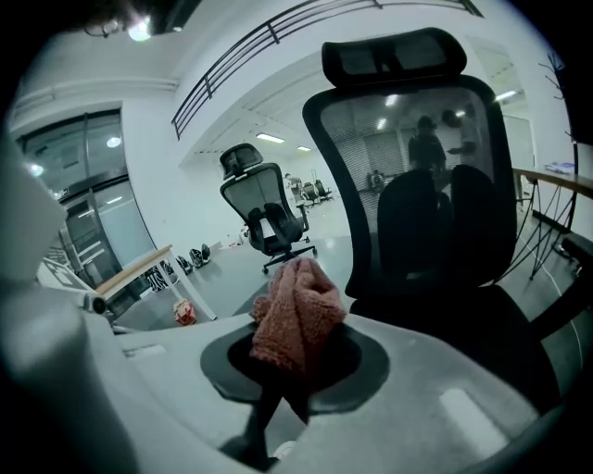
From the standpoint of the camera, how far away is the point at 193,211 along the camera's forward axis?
291.7 centimetres

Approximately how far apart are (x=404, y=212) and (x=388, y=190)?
0.055 metres

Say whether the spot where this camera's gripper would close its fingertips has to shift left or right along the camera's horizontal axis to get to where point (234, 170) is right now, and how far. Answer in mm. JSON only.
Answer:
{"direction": "left", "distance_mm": 425}

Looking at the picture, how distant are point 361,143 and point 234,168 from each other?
869mm

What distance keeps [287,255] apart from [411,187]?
1.285 meters

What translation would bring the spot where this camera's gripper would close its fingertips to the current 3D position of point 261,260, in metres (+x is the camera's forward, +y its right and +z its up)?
(1.882, -0.524, -0.263)

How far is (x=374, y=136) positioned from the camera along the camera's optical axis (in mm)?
234

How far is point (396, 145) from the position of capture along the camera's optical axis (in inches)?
8.66

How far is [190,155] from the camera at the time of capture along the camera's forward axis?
8.156ft

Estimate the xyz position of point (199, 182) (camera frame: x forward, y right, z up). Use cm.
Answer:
(306.2, -255.7, 145.9)

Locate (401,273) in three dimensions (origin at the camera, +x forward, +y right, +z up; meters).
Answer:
(0.278, 0.240, -0.080)

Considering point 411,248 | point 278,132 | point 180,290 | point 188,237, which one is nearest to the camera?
point 411,248

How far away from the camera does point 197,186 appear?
119.14 inches

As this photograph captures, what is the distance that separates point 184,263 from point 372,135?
3301 millimetres

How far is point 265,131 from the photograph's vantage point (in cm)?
312.1

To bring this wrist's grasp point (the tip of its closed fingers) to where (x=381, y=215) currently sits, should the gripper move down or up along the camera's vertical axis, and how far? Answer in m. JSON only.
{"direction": "up", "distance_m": 0.102}

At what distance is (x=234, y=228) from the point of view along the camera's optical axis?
156.83 inches

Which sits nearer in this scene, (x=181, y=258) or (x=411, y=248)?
(x=411, y=248)

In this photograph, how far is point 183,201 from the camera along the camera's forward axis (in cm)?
271.2

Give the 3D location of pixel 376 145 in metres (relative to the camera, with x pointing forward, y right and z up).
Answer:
(0.237, 0.162, 0.193)

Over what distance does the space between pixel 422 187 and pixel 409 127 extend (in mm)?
130

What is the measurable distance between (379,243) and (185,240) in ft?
12.060

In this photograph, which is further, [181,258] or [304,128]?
[304,128]

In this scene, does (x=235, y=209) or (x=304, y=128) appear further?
(x=304, y=128)

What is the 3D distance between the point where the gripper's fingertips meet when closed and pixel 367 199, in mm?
262

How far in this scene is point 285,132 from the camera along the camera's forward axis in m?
3.506

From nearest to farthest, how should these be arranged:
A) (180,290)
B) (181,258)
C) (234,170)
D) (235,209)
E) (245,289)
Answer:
(234,170)
(235,209)
(245,289)
(180,290)
(181,258)
